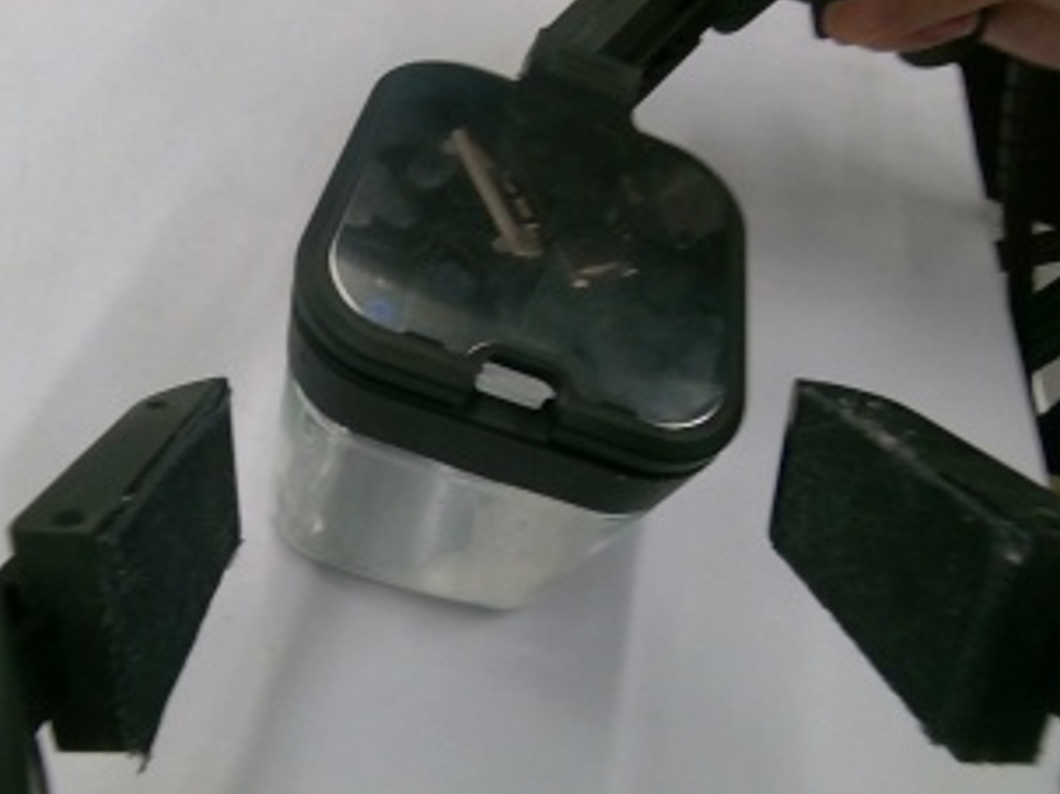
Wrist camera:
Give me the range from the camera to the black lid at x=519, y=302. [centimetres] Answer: 11.8 cm from the camera.
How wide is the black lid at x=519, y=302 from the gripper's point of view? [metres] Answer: I'd put it at 0.073 m.
